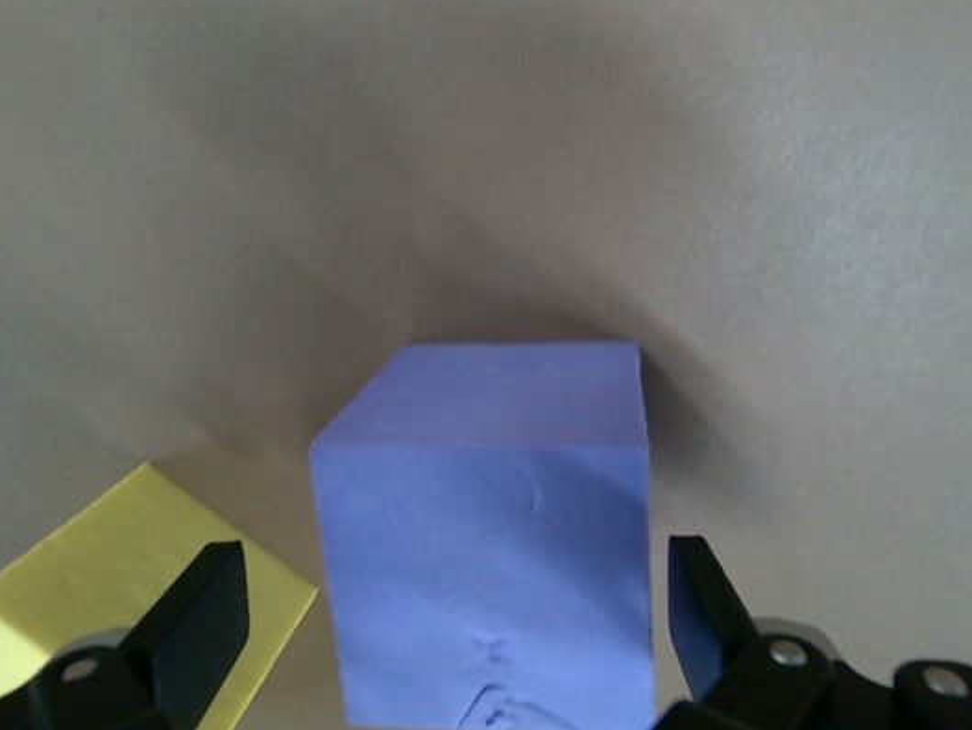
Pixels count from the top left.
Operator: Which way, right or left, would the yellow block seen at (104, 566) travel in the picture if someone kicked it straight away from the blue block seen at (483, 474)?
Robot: Left.
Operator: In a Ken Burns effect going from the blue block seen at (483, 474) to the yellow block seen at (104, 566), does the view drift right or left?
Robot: Left.
